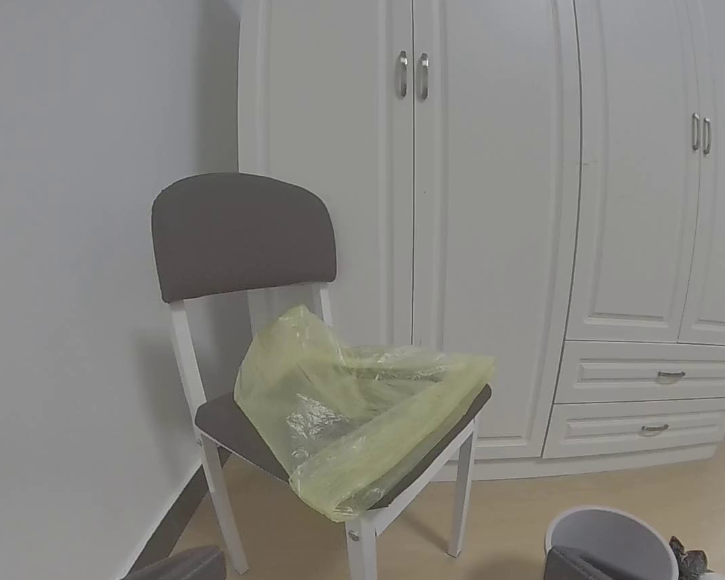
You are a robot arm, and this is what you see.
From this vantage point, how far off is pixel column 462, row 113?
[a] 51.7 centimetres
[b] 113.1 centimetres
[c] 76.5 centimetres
[c]
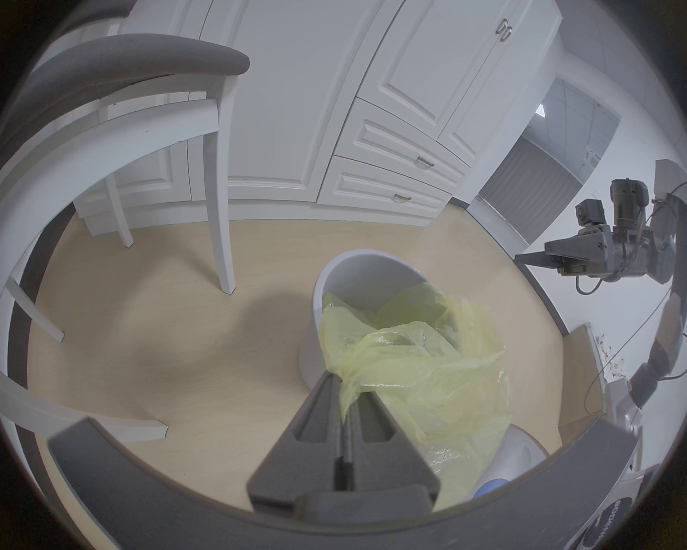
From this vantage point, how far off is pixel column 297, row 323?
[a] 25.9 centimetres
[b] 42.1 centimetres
[b]
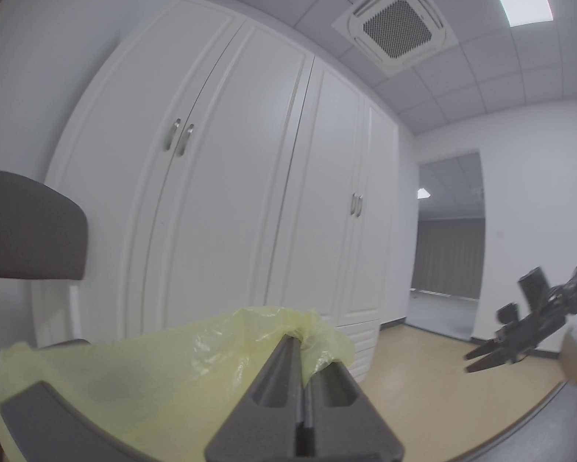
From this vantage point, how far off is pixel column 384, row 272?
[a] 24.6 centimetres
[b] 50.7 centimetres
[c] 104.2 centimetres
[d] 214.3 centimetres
[c]
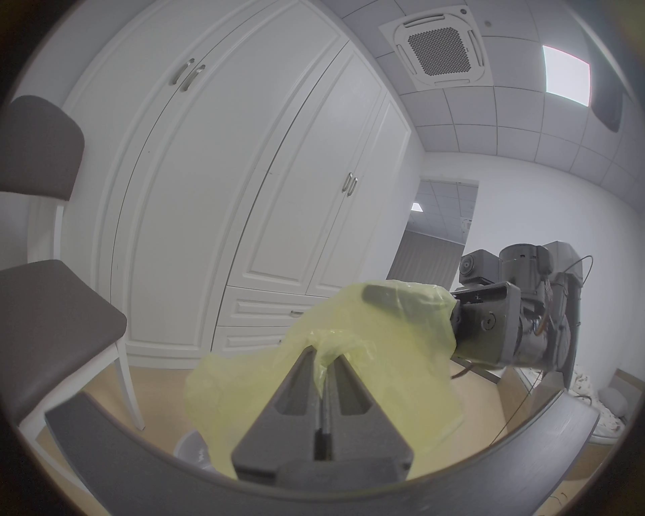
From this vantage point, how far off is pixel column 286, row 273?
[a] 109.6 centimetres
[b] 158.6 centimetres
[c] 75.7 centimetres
[c]
